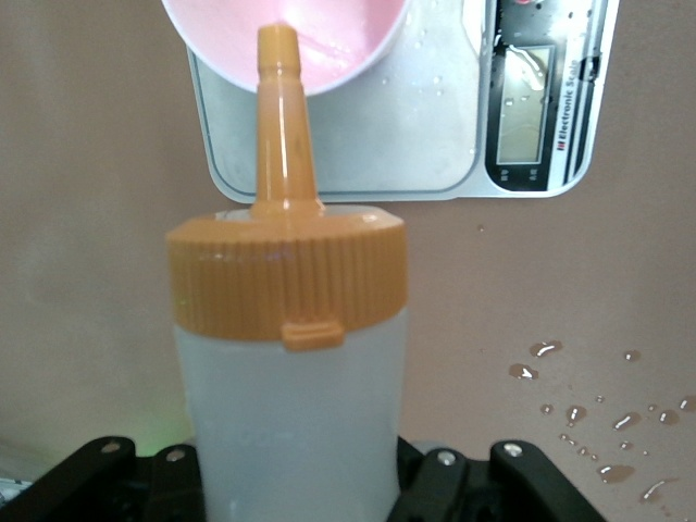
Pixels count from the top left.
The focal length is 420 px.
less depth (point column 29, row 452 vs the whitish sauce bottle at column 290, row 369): The whitish sauce bottle at column 290, row 369.
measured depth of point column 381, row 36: 183 mm.
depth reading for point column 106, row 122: 270 mm.
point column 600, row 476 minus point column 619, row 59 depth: 106 mm.
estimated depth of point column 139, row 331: 338 mm.
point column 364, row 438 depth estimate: 96 mm.
